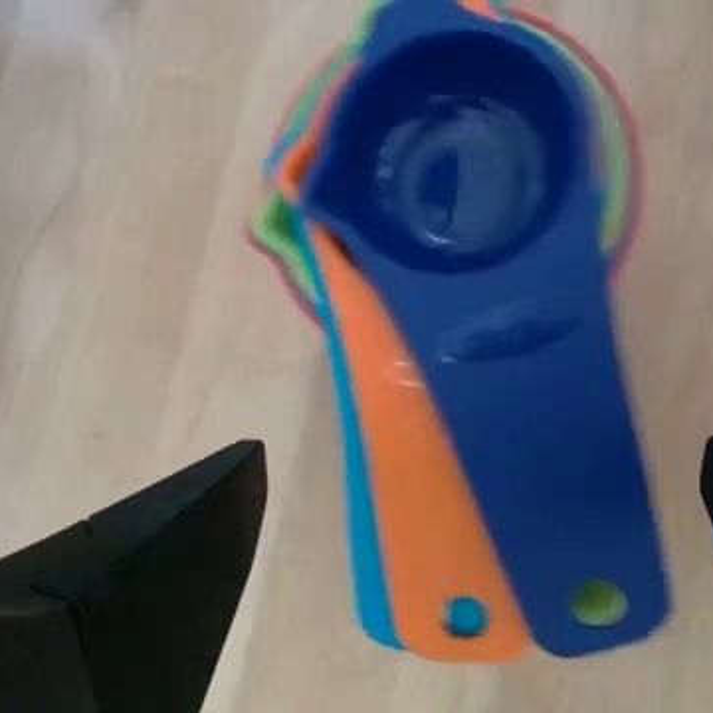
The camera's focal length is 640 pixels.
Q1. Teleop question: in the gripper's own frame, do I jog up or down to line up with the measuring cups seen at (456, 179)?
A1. up

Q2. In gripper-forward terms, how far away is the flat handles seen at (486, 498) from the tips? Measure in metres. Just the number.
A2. 0.008

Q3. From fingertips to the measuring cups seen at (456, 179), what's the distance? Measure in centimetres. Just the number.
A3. 6.1

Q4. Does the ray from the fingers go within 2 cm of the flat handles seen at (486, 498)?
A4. Yes.

